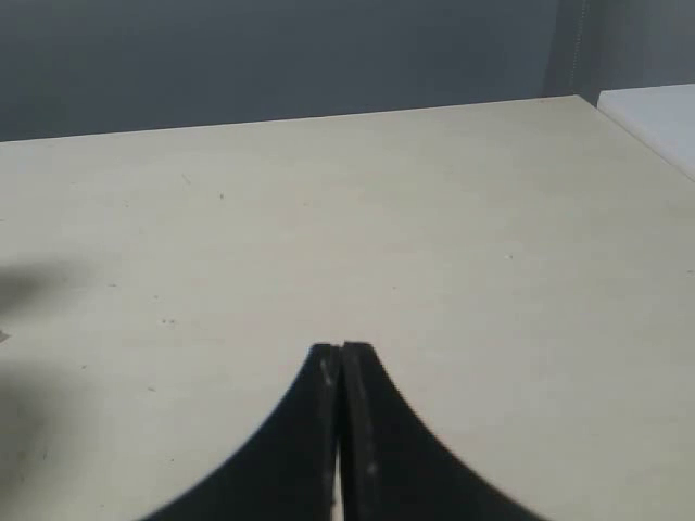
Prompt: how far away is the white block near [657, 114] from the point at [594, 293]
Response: 329 mm

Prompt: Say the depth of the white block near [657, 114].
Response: 606 mm

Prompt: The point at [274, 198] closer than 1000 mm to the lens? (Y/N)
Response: Y

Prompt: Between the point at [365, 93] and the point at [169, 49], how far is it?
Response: 324 mm

